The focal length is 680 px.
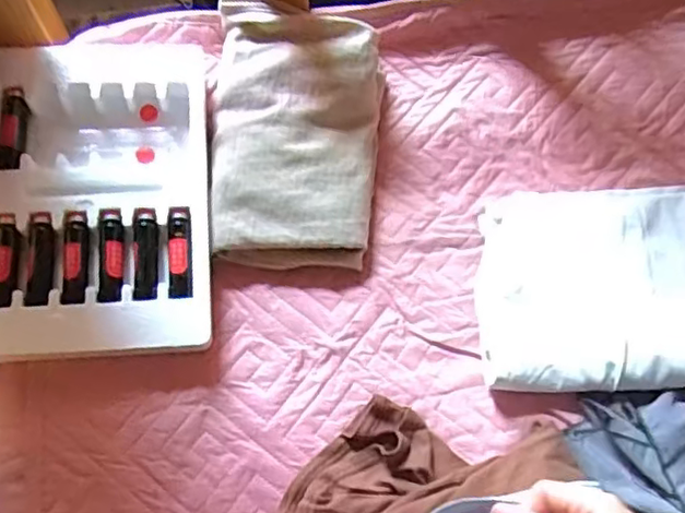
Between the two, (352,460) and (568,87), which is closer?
(352,460)

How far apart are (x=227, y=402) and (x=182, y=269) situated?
12.2 cm

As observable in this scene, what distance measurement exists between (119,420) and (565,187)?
469mm

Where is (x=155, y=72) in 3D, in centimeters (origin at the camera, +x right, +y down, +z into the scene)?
(-18.1, -17.9, 65.6)

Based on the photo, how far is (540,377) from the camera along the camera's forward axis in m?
0.563

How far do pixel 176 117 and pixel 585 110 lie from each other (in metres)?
0.411

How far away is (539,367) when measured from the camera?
0.564m

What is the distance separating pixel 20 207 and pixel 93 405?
0.183m

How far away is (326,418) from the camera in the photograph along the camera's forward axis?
572mm

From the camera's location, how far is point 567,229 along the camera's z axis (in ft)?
2.039

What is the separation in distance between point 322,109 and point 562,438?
0.355 meters

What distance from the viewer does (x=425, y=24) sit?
0.714 m

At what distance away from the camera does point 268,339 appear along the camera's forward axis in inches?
23.69

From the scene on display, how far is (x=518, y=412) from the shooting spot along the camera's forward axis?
576 mm

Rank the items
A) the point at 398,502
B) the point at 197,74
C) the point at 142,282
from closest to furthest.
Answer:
1. the point at 398,502
2. the point at 142,282
3. the point at 197,74

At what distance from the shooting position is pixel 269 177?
0.612 metres

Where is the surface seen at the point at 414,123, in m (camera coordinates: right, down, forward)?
(0.073, -0.135, 0.695)

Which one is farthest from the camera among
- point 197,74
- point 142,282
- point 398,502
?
point 197,74

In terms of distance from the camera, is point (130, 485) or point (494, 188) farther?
point (494, 188)

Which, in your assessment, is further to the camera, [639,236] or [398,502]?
[639,236]

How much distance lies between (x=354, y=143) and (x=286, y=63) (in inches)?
3.97

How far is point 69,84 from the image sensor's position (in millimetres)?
625

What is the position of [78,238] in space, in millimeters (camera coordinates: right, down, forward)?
(-230, -16, 582)
